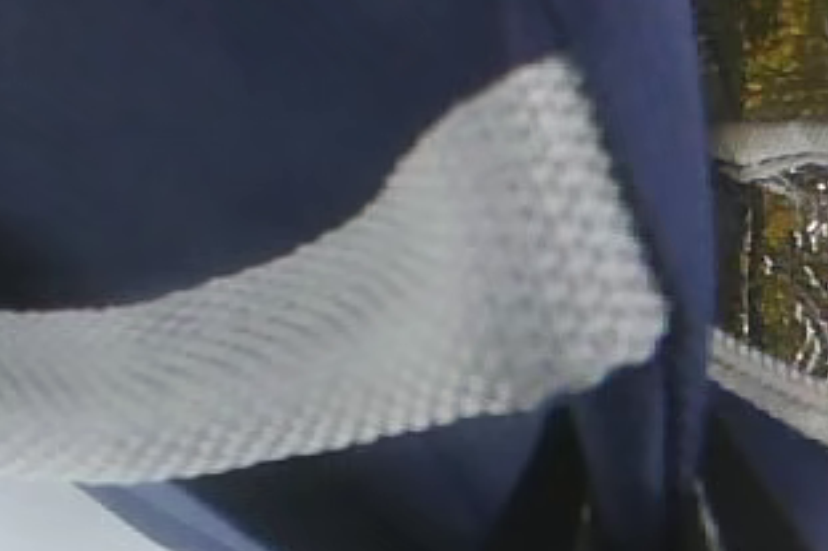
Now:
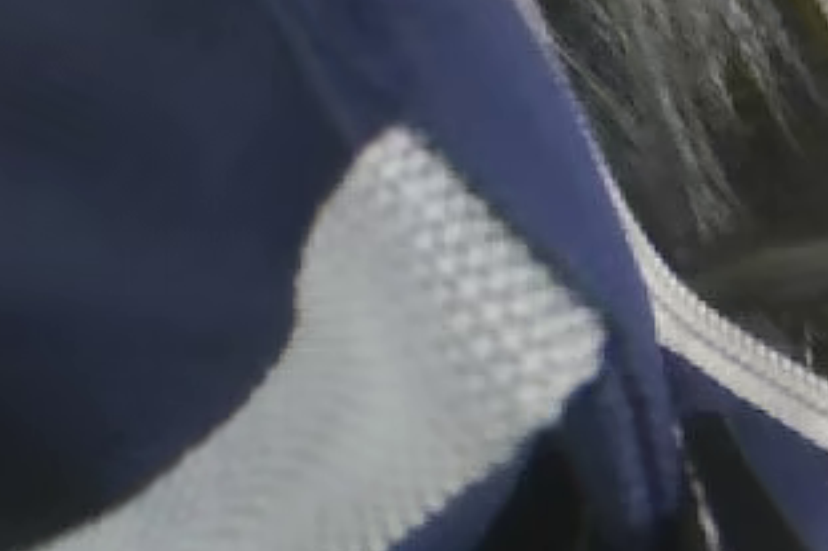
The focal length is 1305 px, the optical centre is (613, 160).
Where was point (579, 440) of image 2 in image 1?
on the gripper
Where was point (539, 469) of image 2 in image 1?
on the gripper
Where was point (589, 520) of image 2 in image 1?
on the gripper
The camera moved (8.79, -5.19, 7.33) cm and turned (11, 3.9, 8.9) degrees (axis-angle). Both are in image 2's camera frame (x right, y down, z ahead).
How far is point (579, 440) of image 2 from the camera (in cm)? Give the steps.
Match in image 1: it moves with the camera, so can't triangulate
Depth by eye ≈ 10.4 cm
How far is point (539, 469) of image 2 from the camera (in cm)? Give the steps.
Match in image 1: it moves with the camera, so can't triangulate
Depth by eye ≈ 10.2 cm
